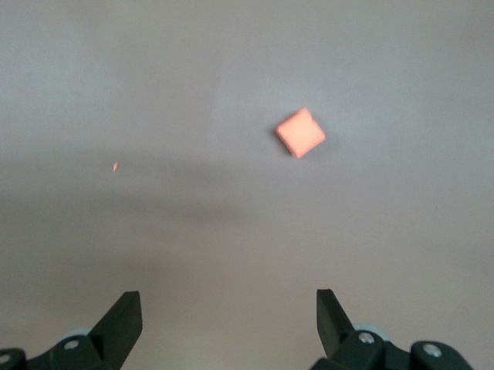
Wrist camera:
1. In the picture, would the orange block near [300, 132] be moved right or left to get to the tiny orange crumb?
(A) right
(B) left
(B)
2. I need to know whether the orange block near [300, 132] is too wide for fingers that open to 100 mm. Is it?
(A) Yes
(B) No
(B)
